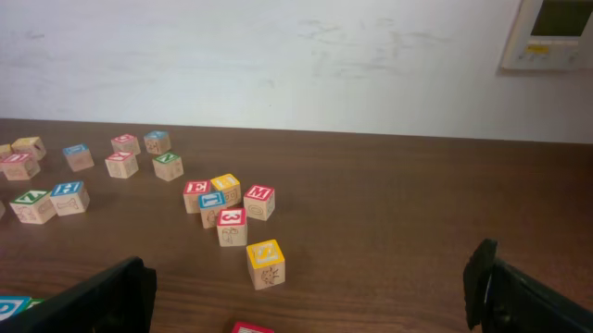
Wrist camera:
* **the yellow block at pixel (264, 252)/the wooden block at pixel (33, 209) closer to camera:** the yellow block
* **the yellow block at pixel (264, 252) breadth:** 3 cm
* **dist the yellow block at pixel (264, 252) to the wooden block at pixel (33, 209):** 29 cm
